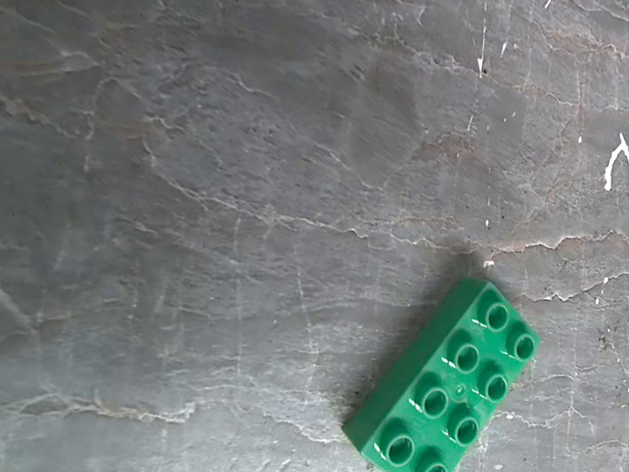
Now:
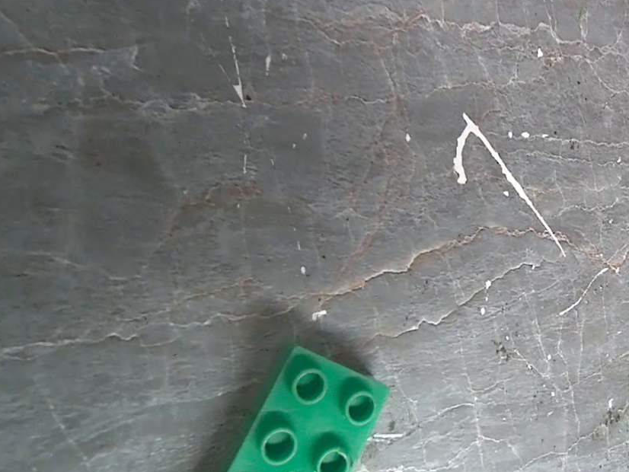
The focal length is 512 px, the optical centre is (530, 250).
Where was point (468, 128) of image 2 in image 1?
[621, 146]
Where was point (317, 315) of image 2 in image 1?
[487, 263]
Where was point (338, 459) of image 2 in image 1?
[500, 384]
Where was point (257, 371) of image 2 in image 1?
[437, 295]
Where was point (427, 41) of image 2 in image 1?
[610, 66]
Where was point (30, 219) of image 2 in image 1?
[324, 118]
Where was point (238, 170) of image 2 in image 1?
[464, 126]
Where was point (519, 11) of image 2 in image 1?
out of view
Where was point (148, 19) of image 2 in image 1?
out of view
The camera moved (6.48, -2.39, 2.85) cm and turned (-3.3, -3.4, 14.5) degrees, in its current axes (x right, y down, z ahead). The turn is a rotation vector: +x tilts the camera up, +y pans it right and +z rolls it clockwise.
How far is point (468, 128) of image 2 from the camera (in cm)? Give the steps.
In image 1: (621, 146)
Lens distortion: small, but non-square pixels can throw off triangulation
Depth by eye ≈ 19.8 cm
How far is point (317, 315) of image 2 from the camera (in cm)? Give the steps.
In image 1: (487, 263)
Lens distortion: small
With the camera's turn undone = (487, 263) rotated by (3.3, 3.4, -14.5) degrees = (518, 240)
Parallax in x = 518 − 317 = 201 px
Pixels from centre = 518 − 530 = -12 px
Depth = (focal length × move right − pixels from centre × move ahead) ÷ parallax = (512 × 6.48 − (-12) × 2.85) ÷ 201 = (3317.76 − (-34.2)) ÷ 201 = 3351.96 ÷ 201 = 16.7 cm
